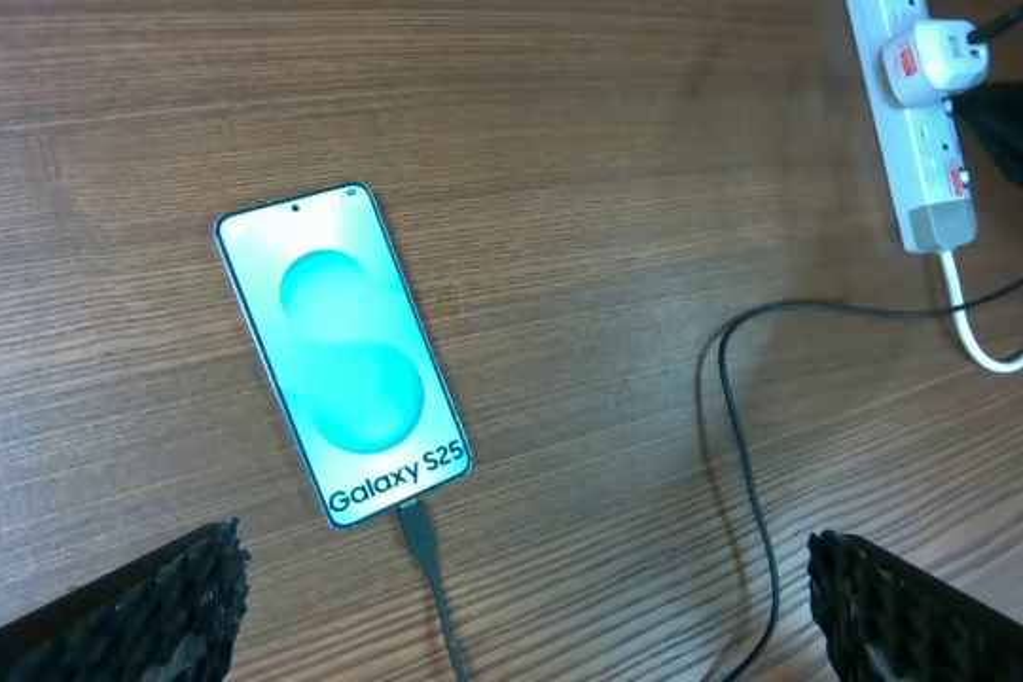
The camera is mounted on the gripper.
- If you crop this photo from the bottom edge upward, is the phone the last of the two to be cut away, compared with the charger?
A: yes
B: no
- B: no
- A tray lid slides in from the camera's right side. Which is hidden first: the phone or the charger?
A: the charger
B: the phone
- A: the charger
- Making a collage where they overlap and the real depth order is kept, which of the phone or the socket goes in front?
A: the phone
B: the socket
- A: the phone
- Scanning this photo from top to bottom, which of the socket or the phone do you reach last?
A: the socket
B: the phone
- B: the phone
- Would the phone have to shift left in the image to move horizontally toward the socket?
A: yes
B: no
- B: no
- To find the socket in a copy of this photo rotated 180 degrees, should you look on the right or left?
A: right
B: left
- B: left
